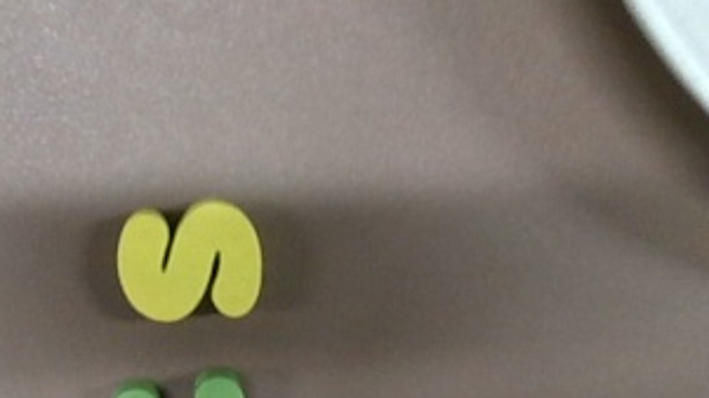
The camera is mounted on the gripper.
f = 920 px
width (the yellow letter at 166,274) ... 17mm
